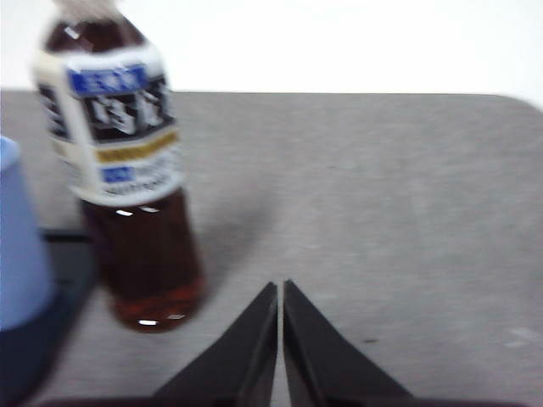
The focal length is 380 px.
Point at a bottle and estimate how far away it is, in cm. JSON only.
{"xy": [98, 72], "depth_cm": 16.9}
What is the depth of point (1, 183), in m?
0.212
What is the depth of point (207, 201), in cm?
38.7
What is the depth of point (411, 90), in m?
0.683
